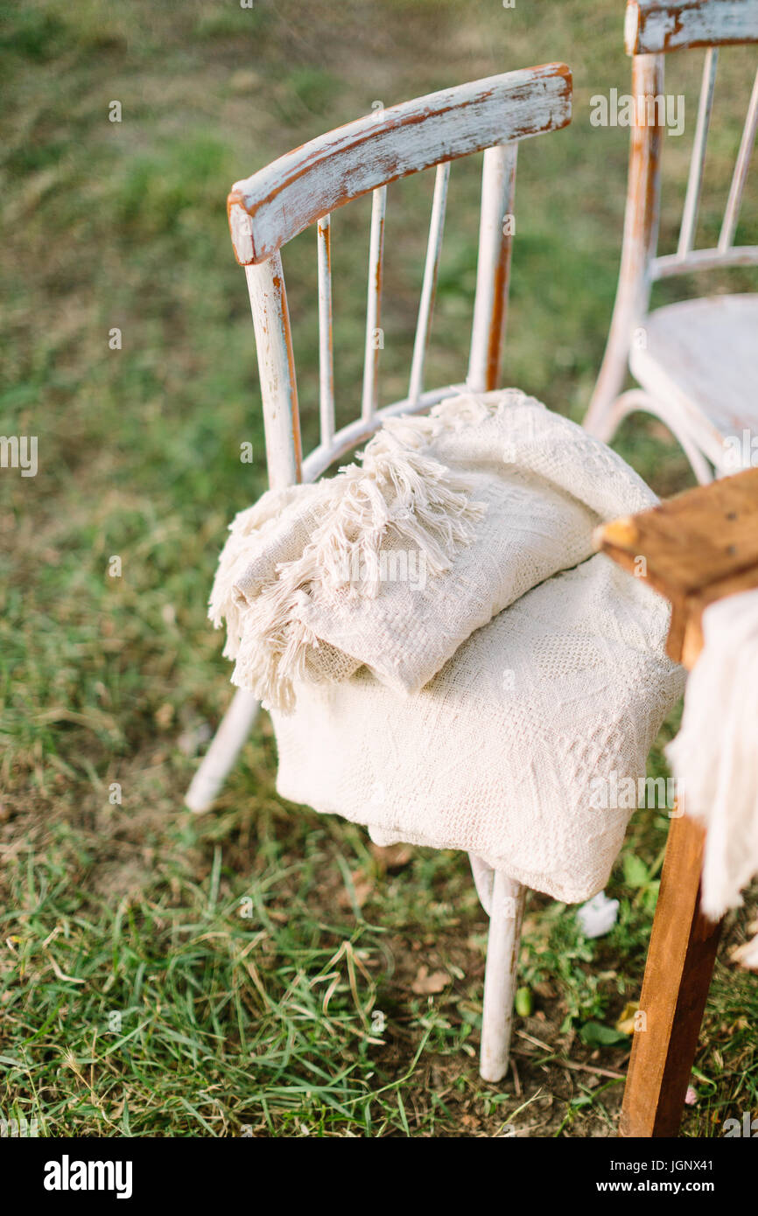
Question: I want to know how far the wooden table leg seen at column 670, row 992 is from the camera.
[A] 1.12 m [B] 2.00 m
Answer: [A] 1.12 m

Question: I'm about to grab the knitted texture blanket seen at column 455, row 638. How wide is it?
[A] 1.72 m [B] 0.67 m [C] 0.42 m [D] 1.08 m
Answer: [C] 0.42 m

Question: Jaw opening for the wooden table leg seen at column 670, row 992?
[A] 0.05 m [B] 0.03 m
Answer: [A] 0.05 m

